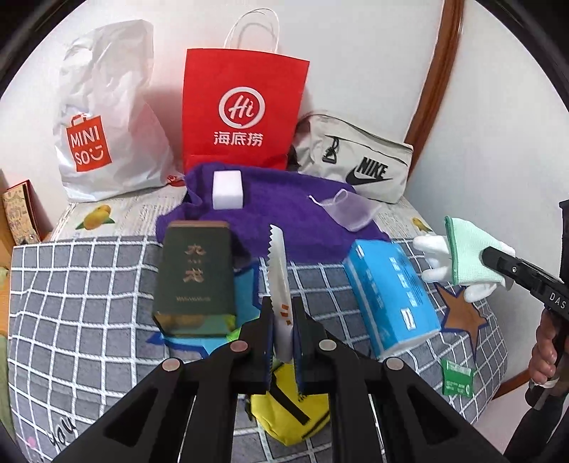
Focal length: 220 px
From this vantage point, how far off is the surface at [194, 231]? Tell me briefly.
Depth: 23.2 centimetres.
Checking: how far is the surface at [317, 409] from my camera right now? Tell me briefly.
16.4 centimetres or so.
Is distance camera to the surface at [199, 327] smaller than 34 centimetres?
Yes
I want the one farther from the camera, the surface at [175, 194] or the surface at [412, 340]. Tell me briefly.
My answer is the surface at [175, 194].
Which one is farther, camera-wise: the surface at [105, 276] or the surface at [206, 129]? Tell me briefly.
My answer is the surface at [206, 129].
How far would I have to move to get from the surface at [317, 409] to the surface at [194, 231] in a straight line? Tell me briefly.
It's about 22.6 centimetres.
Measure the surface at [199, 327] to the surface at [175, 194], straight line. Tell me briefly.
Looks like 27.7 centimetres.
